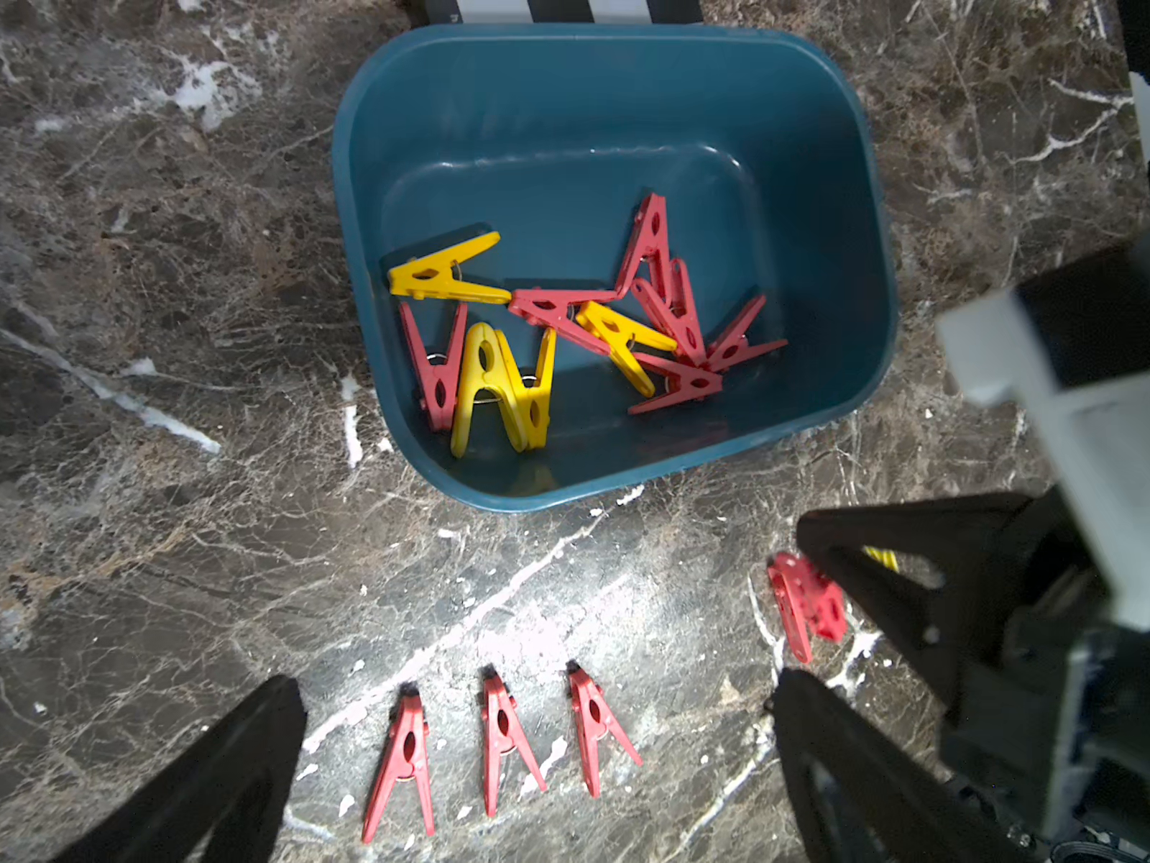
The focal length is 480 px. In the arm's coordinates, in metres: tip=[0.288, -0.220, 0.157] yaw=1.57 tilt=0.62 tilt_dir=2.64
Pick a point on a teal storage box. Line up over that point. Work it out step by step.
Teal storage box: pixel (563, 185)
Going straight down, the gripper lands at: (435, 552)
Error right in the image ≈ 0.062 m
Error up in the image ≈ 0.172 m
Image right, in the arm's axes = (cos(yaw), sin(yaw)) = (cos(1.57), sin(1.57)) = (0.001, 1.000)
Image up, in the arm's axes = (-sin(yaw), cos(yaw)) = (-1.000, 0.001)
Move = error right × image right + error up × image up = 0.062 × (0.001, 1.000) + 0.172 × (-1.000, 0.001) = (-0.172, 0.062) m
Target = tip + move = (0.288, -0.220) + (-0.172, 0.062) = (0.116, -0.158) m
Distance to move = √((-0.172)² + 0.062²) = 0.183 m
Already lined up (within 0.02 m)? 0.183 ≥ 0.02, so no
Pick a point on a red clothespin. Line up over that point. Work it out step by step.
Red clothespin: pixel (804, 605)
Going straight down, the gripper lands at: (435, 552)
Error right in the image ≈ 0.211 m
Error up in the image ≈ -0.040 m
Image right, in the arm's axes = (cos(yaw), sin(yaw)) = (cos(1.57), sin(1.57)) = (0.001, 1.000)
Image up, in the arm's axes = (-sin(yaw), cos(yaw)) = (-1.000, 0.001)
Move = error right × image right + error up × image up = 0.211 × (0.001, 1.000) + (-0.040) × (-1.000, 0.001) = (0.040, 0.211) m
Target = tip + move = (0.288, -0.220) + (0.040, 0.211) = (0.328, -0.009) m
Distance to move = √(0.040² + 0.211²) = 0.215 m
Already lined up (within 0.02 m)? 0.215 ≥ 0.02, so no
